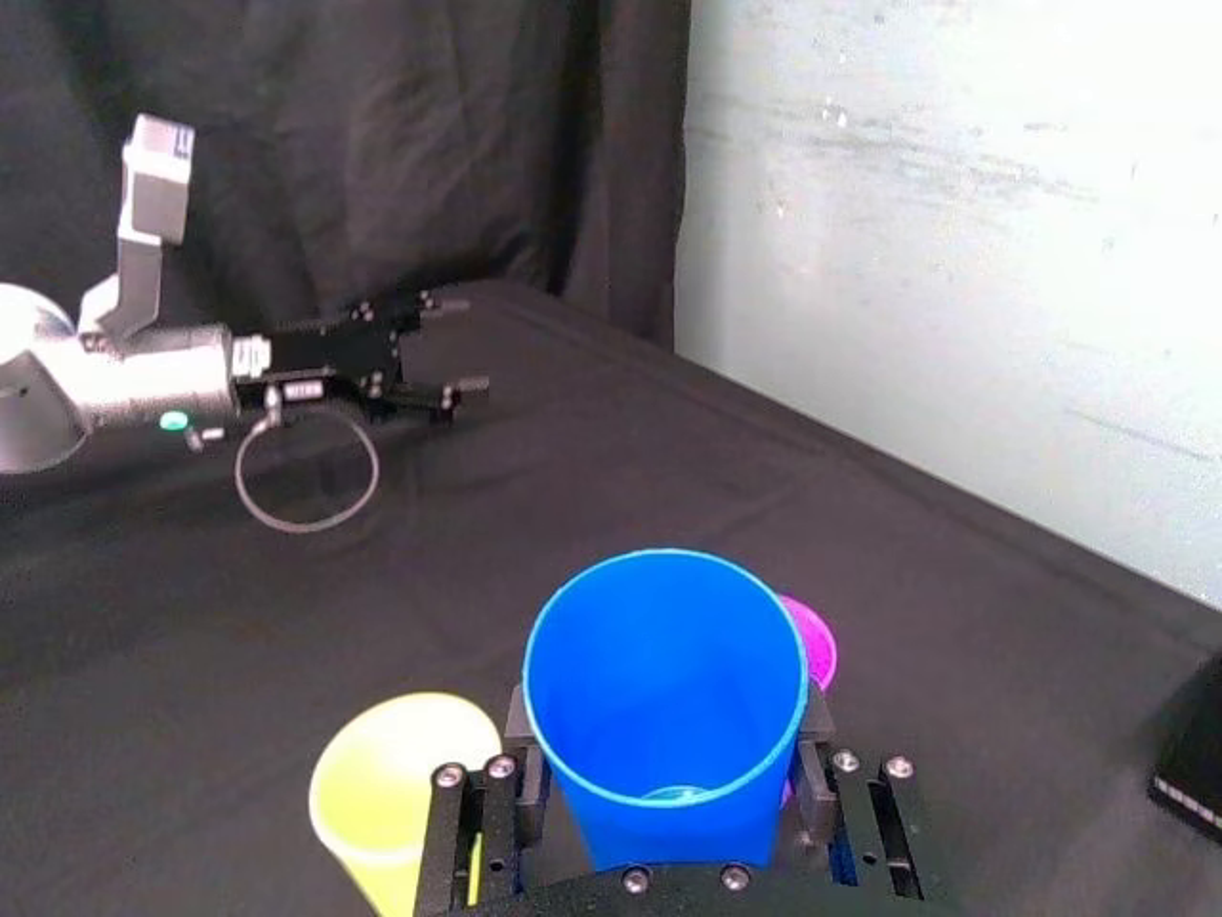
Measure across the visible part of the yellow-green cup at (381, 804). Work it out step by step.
Physical size: about 6.5 cm
Opposite edges: (346, 870), (441, 694)
Size in pixels = sqrt((441 - 346)^2 + (870 - 694)^2) = 200 px
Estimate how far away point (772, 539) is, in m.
0.485
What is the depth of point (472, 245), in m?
0.919
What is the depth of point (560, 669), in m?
0.176
